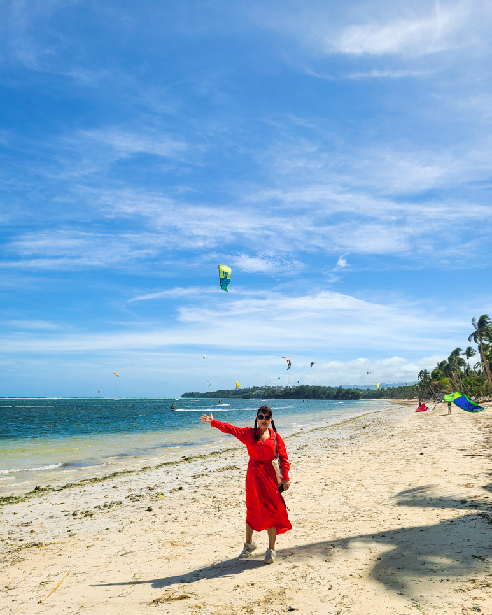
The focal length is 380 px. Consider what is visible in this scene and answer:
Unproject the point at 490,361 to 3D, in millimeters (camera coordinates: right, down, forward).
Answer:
(36130, 8044, 55625)

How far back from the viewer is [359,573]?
4613mm

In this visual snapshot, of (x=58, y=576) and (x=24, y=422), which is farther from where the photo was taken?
(x=24, y=422)

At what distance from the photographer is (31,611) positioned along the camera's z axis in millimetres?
4402

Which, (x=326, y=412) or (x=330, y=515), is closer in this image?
(x=330, y=515)

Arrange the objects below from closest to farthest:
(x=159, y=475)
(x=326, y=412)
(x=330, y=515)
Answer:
(x=330, y=515), (x=159, y=475), (x=326, y=412)

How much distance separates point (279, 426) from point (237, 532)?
32.4 meters

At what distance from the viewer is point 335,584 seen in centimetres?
442

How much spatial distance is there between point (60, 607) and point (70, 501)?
22.7 ft

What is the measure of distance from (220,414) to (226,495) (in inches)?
2616

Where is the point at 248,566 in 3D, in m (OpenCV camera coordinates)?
(0.03, 3.50, 5.08)

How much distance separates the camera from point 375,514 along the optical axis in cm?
693

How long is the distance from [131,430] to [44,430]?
919cm

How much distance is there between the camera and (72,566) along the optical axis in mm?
5754

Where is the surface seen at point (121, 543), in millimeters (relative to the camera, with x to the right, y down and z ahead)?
(-2211, 4179, 6668)

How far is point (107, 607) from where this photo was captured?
14.3 ft

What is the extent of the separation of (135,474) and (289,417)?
4471cm

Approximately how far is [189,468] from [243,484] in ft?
14.7

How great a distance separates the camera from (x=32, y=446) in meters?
24.8

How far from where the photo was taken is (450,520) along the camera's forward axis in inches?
237

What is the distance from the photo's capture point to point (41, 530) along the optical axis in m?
7.98

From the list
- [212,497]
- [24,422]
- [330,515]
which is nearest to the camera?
[330,515]

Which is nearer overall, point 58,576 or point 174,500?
point 58,576
